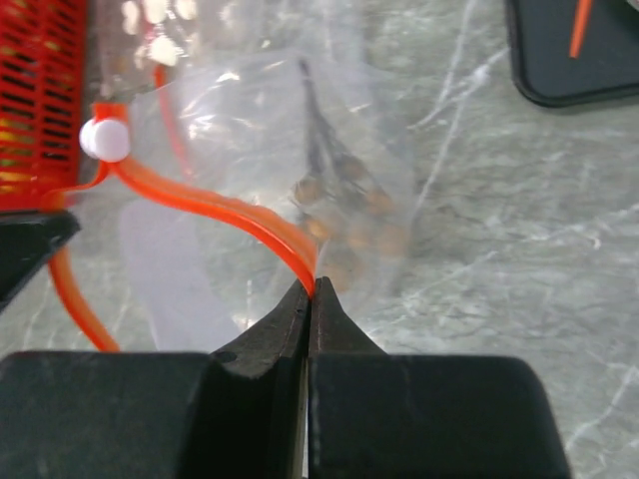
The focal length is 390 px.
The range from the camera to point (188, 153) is 0.47 meters.
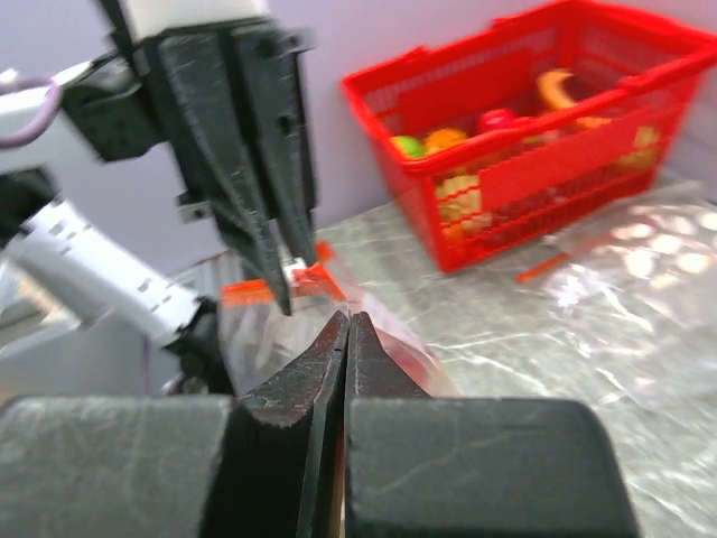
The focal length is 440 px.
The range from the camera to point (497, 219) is 0.64 meters.
